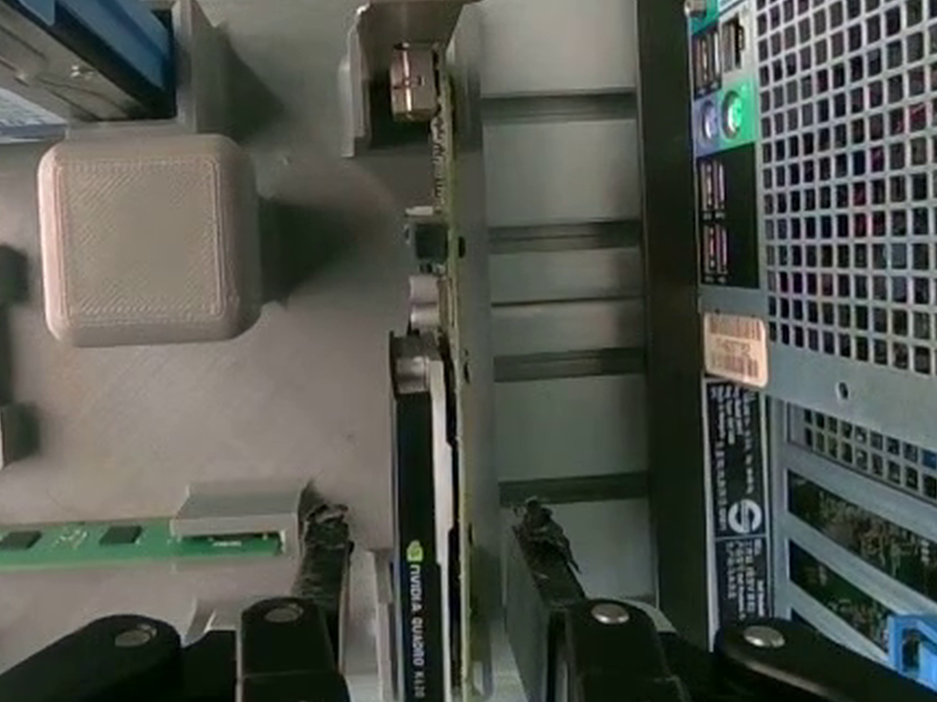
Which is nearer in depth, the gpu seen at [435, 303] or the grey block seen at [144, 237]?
The grey block.

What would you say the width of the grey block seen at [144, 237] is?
3.0 cm.

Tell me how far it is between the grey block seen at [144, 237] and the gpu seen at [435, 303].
8.3 cm.

